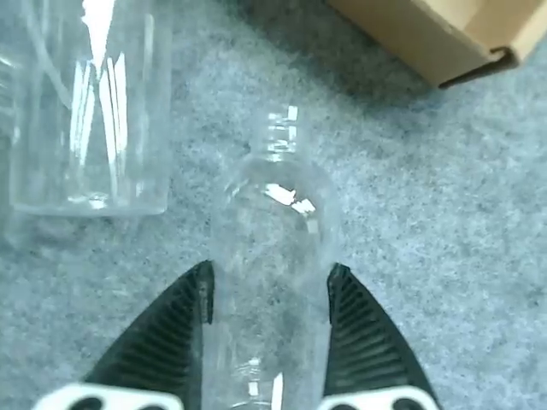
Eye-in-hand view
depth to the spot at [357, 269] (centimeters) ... 13.5
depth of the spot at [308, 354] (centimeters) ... 13.0
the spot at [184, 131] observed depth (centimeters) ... 12.6
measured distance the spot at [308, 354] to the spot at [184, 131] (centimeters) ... 8.5
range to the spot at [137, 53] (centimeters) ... 12.4
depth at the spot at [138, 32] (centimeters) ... 12.3
